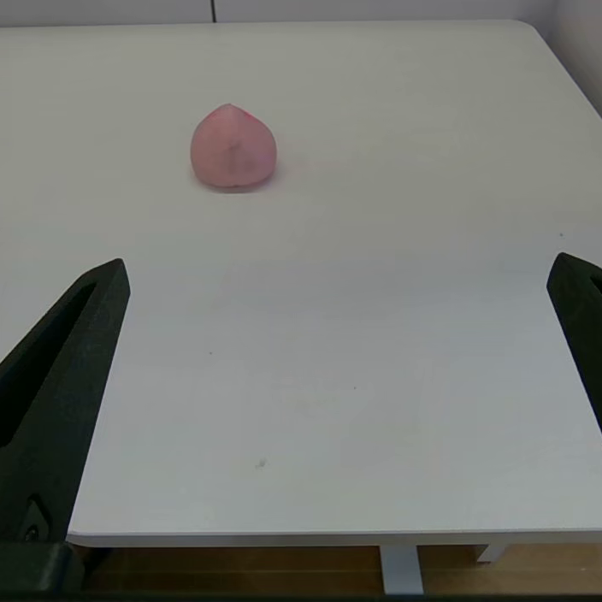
Q: Let's figure out how wide the peach is. I need it in cm. No need to be exact.
A: 6cm
